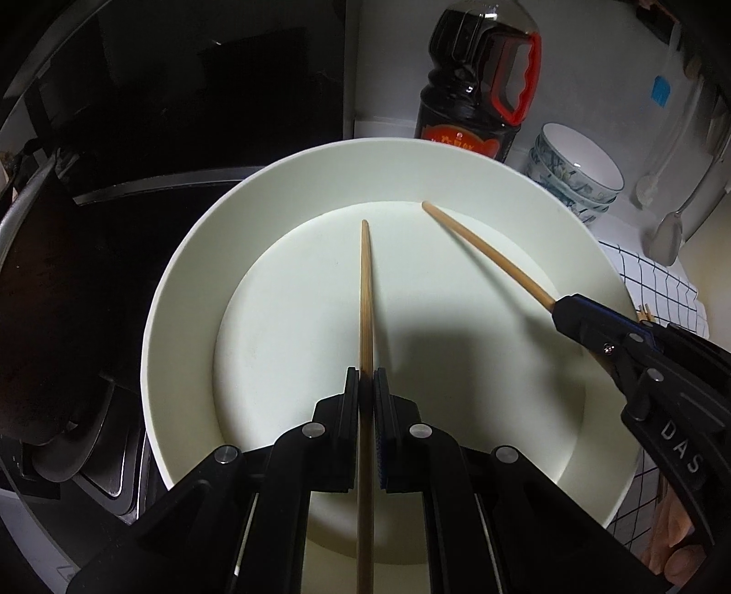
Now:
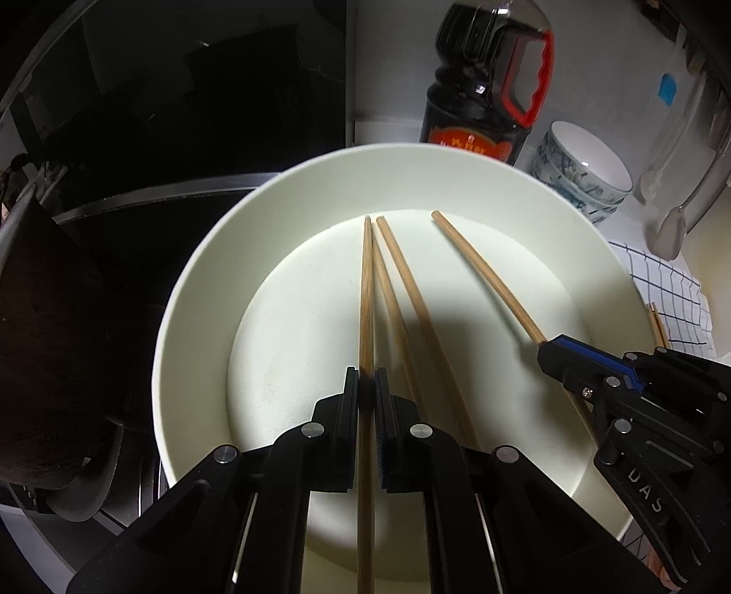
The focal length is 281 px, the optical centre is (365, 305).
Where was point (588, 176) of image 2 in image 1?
[577, 174]
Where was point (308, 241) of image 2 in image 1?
[301, 227]
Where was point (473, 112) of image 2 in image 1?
[463, 111]
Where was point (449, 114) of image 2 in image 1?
[441, 114]
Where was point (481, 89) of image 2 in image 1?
[469, 89]
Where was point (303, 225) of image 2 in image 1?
[297, 211]
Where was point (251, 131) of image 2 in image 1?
[255, 126]
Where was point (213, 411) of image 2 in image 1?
[199, 376]
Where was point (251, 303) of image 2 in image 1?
[244, 280]
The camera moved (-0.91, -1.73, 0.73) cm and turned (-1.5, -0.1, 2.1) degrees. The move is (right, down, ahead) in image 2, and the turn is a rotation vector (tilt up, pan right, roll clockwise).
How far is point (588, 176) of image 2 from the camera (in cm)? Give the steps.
Match in image 1: (577, 174)
Lens distortion: too large to triangulate
Estimated depth ≈ 18.2 cm
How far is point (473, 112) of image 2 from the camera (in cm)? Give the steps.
Match in image 1: (463, 111)
Lens distortion: too large to triangulate
Estimated depth ≈ 17.1 cm
